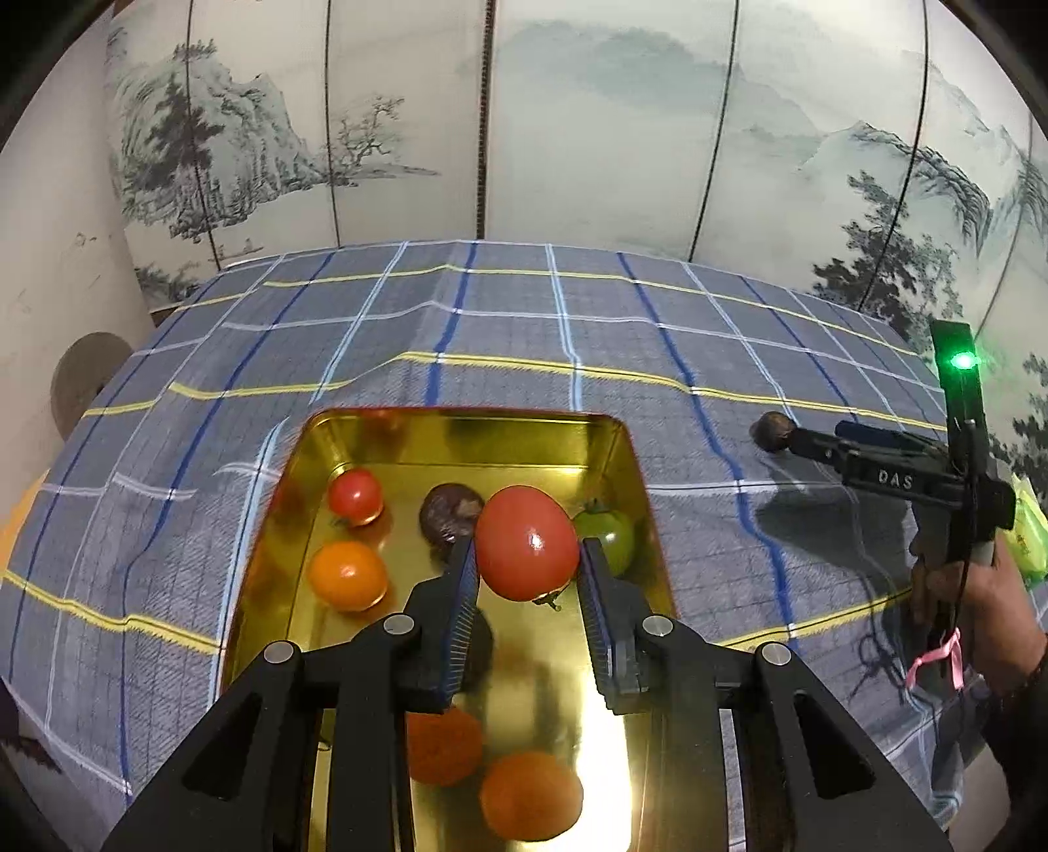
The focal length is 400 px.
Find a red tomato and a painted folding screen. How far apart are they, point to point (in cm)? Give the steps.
Red tomato: at (526, 543), depth ≈ 10.4 cm
Painted folding screen: at (591, 131), depth ≈ 63.3 cm
Offset across the image ≈ 67.9 cm
Depth offset = 63.3 − 10.4 = 52.9 cm
Straight-line distance = √(offset across the image² + depth offset²) = √(67.9² + 52.9²) = 86.1 cm
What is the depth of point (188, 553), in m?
0.158
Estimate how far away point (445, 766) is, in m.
0.113
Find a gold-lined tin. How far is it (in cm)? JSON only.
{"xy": [459, 429], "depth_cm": 21.8}
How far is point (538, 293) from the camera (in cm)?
41.7
